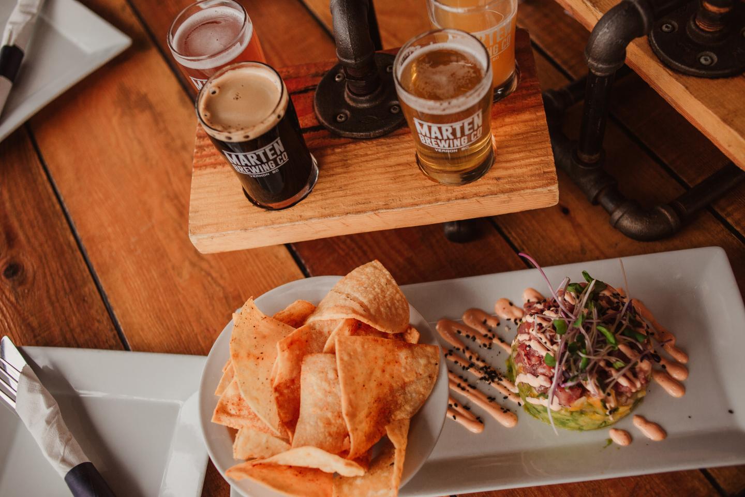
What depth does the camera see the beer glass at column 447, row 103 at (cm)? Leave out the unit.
50.5
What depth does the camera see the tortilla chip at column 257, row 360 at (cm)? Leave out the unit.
57.0
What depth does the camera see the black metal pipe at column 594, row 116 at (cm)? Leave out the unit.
61.0
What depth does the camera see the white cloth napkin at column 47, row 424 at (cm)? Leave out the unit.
62.7
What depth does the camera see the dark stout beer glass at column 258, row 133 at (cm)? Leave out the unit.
52.5
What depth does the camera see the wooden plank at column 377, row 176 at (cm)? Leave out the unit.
59.5
